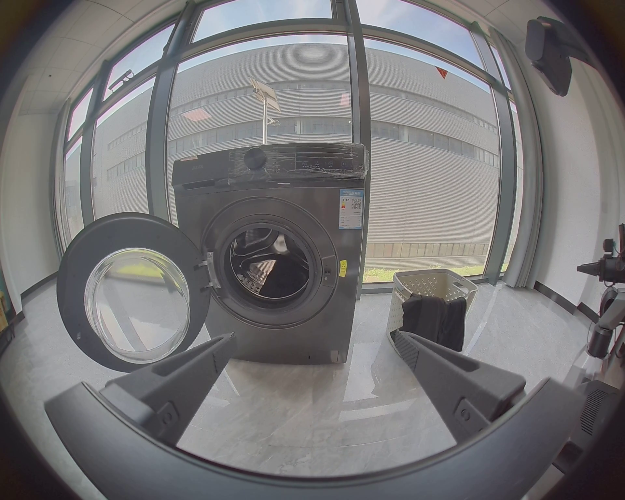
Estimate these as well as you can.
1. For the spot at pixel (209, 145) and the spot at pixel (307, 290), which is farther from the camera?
the spot at pixel (209, 145)
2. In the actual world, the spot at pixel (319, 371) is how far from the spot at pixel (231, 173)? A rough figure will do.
81 cm
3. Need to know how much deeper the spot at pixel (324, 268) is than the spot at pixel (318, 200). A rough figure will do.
7 cm
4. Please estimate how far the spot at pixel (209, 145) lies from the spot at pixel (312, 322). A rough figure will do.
128 cm
